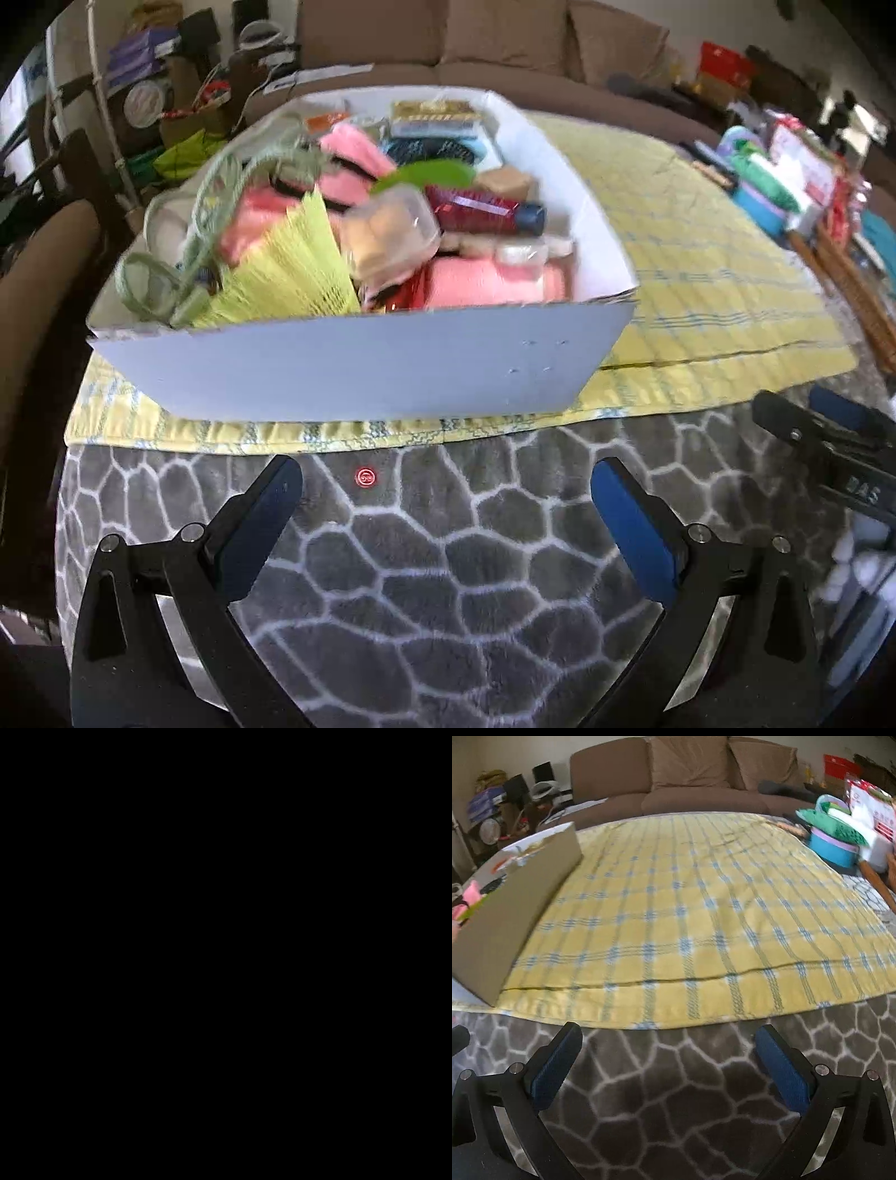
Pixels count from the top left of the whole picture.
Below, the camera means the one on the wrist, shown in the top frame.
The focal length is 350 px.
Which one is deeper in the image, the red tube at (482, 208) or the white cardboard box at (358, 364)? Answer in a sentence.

The red tube is further.

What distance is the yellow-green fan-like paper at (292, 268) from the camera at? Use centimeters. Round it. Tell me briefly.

Looks like 12 cm.

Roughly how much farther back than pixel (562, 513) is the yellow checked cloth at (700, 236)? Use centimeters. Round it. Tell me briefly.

Approximately 15 cm.

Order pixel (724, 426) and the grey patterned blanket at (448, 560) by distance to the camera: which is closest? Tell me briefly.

Going with the grey patterned blanket at (448, 560).

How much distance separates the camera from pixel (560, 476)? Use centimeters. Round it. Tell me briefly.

13 cm from the camera.

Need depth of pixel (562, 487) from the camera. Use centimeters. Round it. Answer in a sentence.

The camera is 13 cm from pixel (562, 487).

